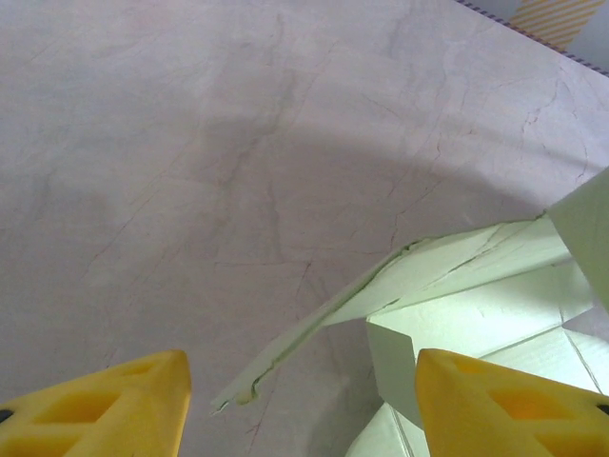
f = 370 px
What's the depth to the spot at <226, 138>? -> Estimated at 28.3 centimeters.
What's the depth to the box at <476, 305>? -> Estimated at 21.1 centimeters.
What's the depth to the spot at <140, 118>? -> Estimated at 27.7 centimeters.
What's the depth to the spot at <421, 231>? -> Estimated at 27.3 centimeters.
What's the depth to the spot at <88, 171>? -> Estimated at 24.2 centimeters.
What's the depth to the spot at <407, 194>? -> Estimated at 29.0 centimeters.
